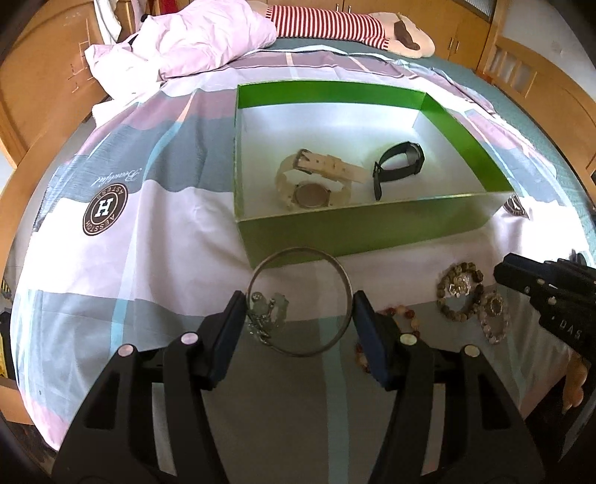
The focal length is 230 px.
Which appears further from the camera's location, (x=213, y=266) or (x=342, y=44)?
(x=342, y=44)

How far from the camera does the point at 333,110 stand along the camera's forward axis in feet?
0.882

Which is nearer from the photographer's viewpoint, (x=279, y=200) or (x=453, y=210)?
(x=453, y=210)

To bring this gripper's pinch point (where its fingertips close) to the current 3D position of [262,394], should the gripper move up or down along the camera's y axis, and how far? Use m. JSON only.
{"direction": "down", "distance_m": 0.076}

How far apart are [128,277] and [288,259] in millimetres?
153

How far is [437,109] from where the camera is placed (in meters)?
0.243

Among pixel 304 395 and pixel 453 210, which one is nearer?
pixel 304 395

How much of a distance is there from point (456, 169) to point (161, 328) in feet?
1.192

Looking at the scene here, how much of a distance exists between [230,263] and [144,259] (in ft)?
0.253

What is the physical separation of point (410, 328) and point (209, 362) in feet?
0.517

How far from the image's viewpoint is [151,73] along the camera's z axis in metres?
0.308

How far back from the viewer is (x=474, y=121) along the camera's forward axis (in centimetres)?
36.9

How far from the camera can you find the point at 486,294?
0.172 m

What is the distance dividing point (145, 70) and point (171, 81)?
7.4 cm

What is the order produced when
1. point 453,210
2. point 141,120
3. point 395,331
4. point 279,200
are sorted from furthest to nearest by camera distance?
point 141,120 → point 279,200 → point 453,210 → point 395,331

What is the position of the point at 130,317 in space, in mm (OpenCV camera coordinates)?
(-145, 70, 151)

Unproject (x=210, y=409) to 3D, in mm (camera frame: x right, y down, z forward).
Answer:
(-63, 125, 121)

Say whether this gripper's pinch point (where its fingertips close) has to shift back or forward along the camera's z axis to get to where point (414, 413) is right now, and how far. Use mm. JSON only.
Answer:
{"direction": "back", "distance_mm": 90}

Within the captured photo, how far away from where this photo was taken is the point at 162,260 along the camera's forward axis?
176 mm

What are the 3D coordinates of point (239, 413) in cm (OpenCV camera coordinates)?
(-4.1, 12.5, 12.2)

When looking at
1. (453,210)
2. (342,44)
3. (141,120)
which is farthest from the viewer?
(342,44)

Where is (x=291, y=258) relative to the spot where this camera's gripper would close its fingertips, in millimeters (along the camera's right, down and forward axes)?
(-5, -18, 48)

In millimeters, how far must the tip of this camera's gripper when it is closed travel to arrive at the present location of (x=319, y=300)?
46

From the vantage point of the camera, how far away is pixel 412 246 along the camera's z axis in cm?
19.7

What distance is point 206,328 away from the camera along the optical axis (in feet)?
0.264

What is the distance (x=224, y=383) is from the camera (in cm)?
13.3

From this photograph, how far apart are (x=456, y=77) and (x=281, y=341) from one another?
1.127 m
